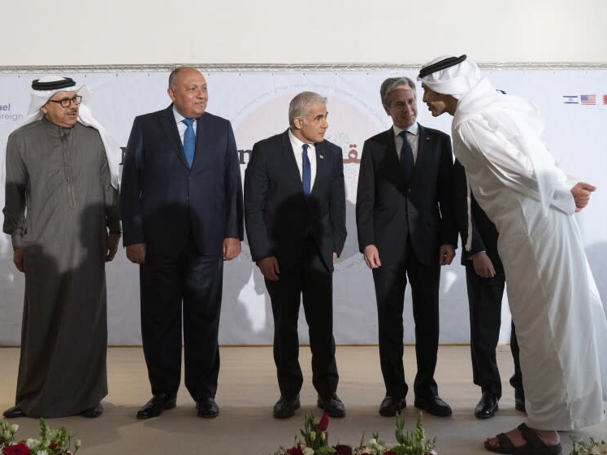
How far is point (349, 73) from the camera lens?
639 cm

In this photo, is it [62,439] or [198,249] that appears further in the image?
[198,249]

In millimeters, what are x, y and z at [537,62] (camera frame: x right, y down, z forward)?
(2007, -1411, 6337)

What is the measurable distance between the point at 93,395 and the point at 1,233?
3037 mm

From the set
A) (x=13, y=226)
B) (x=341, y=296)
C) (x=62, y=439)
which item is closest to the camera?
(x=62, y=439)

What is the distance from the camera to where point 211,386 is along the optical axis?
386 cm

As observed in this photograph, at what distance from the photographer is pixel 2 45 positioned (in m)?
6.66

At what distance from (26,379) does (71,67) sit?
346 cm

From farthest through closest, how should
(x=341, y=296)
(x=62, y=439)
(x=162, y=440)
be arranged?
(x=341, y=296) > (x=162, y=440) > (x=62, y=439)

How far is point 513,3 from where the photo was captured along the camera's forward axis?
6.58m

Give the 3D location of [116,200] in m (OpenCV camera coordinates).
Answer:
(-1.01, -0.15, 4.03)

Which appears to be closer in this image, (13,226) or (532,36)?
(13,226)

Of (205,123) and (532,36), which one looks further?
(532,36)

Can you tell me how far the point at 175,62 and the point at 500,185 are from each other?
13.9 feet

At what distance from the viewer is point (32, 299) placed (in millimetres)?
3877

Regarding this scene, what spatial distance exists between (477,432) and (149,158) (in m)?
2.11

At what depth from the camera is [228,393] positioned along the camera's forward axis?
438 cm

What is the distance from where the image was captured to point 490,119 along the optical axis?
3022mm

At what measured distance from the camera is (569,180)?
121 inches

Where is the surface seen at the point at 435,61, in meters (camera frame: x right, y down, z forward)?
(0.59, -0.74, 3.28)

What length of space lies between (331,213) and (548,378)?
4.72 feet

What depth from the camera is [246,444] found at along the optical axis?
3.21 metres

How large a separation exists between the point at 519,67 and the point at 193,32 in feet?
9.41
